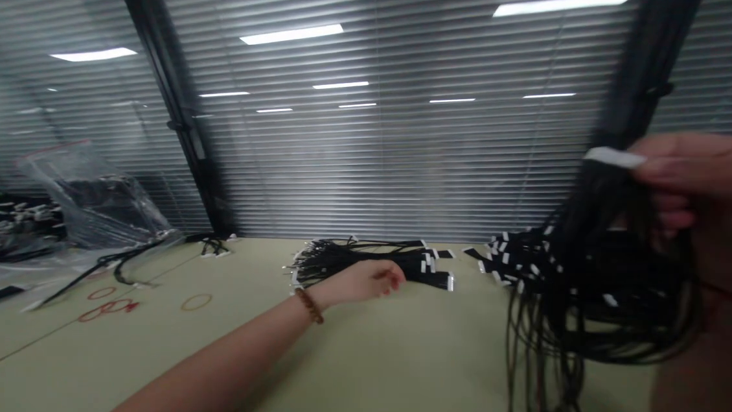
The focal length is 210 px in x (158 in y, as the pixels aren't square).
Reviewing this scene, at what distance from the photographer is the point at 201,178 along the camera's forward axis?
0.606 metres

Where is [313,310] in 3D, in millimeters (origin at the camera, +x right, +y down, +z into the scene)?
(-60, 158, 245)

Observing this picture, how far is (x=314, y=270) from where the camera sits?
0.461m

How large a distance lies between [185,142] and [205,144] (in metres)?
0.045

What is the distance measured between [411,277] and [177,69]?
0.860m

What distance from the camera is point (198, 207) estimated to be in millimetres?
746

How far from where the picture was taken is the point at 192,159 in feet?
1.905

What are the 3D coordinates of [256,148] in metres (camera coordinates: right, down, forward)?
(-0.322, -0.228, 0.596)

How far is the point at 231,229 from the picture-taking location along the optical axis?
0.692 meters

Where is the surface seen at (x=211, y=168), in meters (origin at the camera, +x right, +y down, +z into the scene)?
(-0.460, -0.151, 0.609)

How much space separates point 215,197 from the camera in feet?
2.104

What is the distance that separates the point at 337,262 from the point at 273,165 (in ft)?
1.400

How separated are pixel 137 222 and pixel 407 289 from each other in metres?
0.741

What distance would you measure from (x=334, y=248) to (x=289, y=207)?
0.258 metres

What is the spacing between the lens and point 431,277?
17.02 inches

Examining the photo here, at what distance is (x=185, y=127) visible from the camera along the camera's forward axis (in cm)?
54.3

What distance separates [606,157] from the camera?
10.2cm
